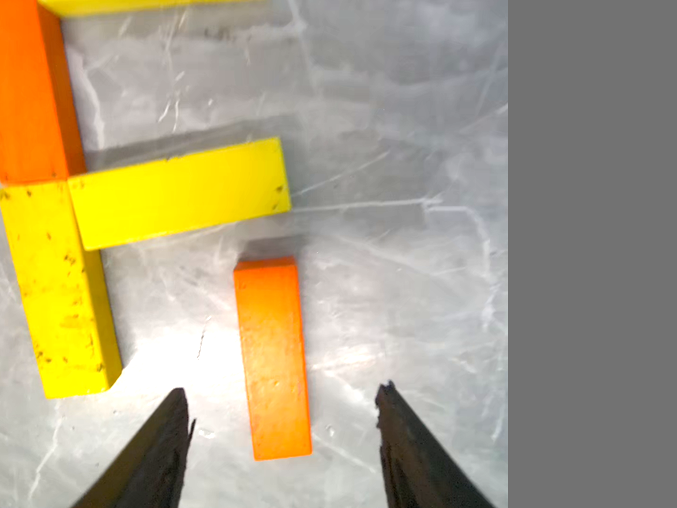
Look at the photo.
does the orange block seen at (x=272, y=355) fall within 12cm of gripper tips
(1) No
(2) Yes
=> 2
